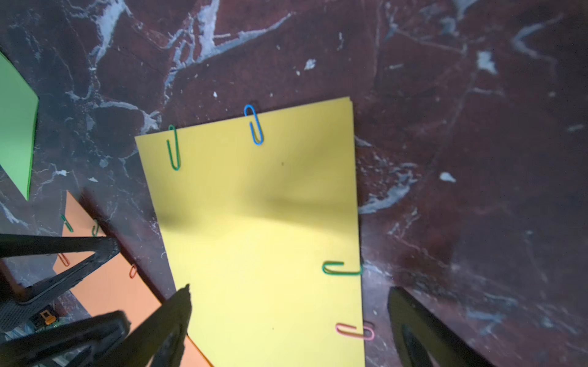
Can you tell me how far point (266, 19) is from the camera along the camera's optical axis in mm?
98

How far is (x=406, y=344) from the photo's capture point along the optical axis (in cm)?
8.3

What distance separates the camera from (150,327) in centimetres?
7.1

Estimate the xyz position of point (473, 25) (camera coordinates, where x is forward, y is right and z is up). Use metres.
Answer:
(0.073, 0.065, 0.051)

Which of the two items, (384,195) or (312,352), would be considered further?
(312,352)

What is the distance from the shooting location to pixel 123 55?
0.139 metres

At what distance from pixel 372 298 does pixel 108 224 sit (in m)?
0.235

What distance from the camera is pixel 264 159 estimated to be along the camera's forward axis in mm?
116

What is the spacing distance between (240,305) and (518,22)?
194mm

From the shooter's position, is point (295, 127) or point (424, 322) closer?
point (424, 322)

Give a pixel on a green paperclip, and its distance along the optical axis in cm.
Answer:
[173,147], 14.0 cm

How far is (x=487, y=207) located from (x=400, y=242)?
0.036m

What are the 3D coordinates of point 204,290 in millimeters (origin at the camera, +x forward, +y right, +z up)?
(164, -67, -82)

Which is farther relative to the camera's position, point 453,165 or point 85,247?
point 85,247

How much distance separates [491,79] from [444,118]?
0.017 metres

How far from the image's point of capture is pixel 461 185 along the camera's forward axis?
85mm

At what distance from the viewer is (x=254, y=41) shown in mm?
103

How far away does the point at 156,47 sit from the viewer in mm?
127

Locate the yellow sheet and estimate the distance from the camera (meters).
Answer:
[261,237], 0.130 meters
